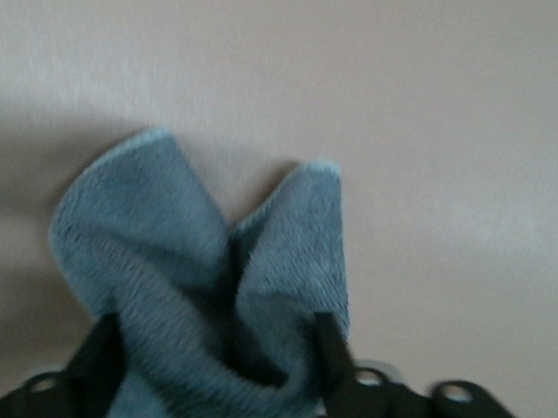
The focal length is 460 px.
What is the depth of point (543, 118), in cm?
26.2
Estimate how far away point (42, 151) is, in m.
0.176
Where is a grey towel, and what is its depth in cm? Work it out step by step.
Location: (214, 302)
Edge pixels: (71, 286), (345, 286)
Size in the image = 345 - 71 = 274 px
Real size ≈ 9.4 cm
Distance = focal length · real size / size in the image = 460 · 9.4 / 274 = 15.8 cm
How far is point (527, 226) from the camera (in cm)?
26.5
